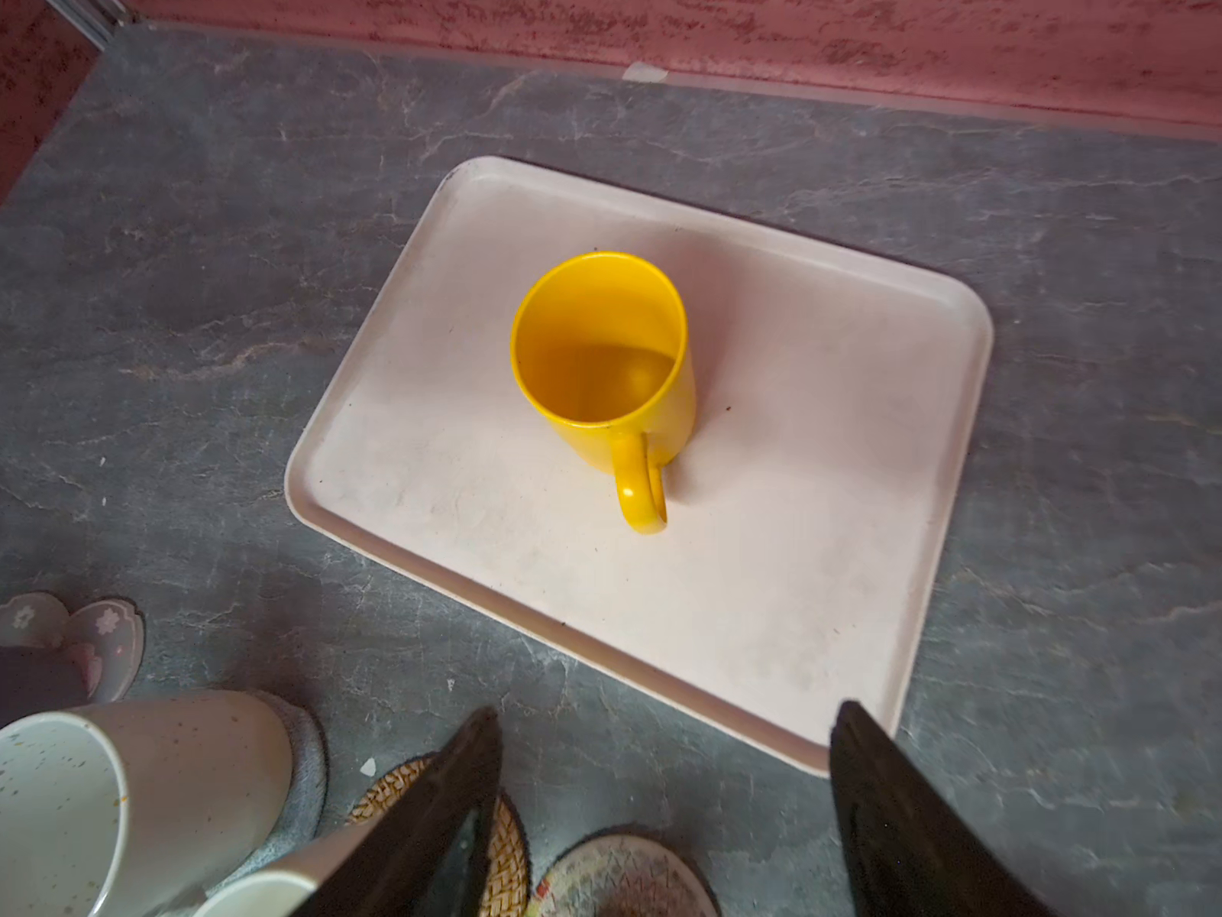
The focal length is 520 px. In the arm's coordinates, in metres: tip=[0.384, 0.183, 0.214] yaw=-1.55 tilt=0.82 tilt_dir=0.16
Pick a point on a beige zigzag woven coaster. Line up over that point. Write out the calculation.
Beige zigzag woven coaster: at (507, 886)
Where the gripper would land: (707, 675)
Error right in the image ~ -0.104 m
Error up in the image ~ -0.092 m
Image right, in the arm's axes = (cos(yaw), sin(yaw)) = (cos(-1.55), sin(-1.55)) = (0.021, -1.000)
Image up, in the arm's axes = (-sin(yaw), cos(yaw)) = (1.000, 0.021)
Move = error right * image right + error up * image up = -0.104 * (0.021, -1.000) + (-0.092) * (1.000, 0.021) = (-0.094, 0.102) m
Target = tip + move = (0.384, 0.183) + (-0.094, 0.102) = (0.290, 0.285) m
Length of the move = sqrt((-0.094)**2 + 0.102**2) = 0.139 m
Lined up before the move (within 0.02 m)? 0.139 >= 0.02, so no
